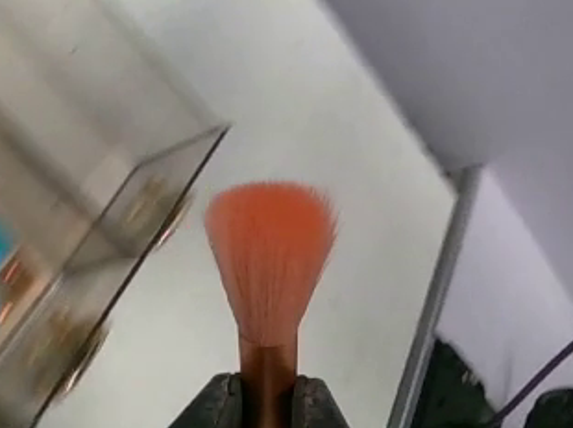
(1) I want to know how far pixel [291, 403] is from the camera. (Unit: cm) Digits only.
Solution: 13.8
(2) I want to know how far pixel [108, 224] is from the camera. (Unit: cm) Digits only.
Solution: 33.4
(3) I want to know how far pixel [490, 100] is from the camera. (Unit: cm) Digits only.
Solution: 60.4
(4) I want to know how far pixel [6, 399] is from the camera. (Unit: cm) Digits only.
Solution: 26.5
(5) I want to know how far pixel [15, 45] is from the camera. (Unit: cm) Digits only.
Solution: 33.7
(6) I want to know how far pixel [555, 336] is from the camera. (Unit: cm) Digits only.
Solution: 69.6
